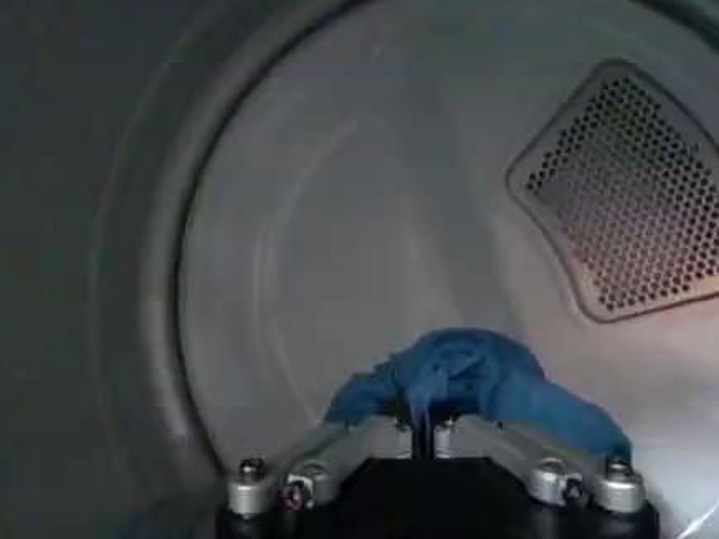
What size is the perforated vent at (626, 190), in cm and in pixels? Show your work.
Physical size ≈ 21.3 cm
Opposite edges: (569, 101), (697, 300)
Apparent size = √((697 − 569)² + (300 − 101)²) = 237 px
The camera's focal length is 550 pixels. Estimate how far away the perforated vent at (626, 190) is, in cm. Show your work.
Depth = focal length × physical size / apparent size = 550 × 21.3 / 237 = 49.4 cm
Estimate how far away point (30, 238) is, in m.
0.40
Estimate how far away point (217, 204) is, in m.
0.54
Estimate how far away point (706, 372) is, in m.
0.48
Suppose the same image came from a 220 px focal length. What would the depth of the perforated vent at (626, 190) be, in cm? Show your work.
Depth = focal length × physical size / apparent size = 220 × 21.3 / 237 = 19.8 cm
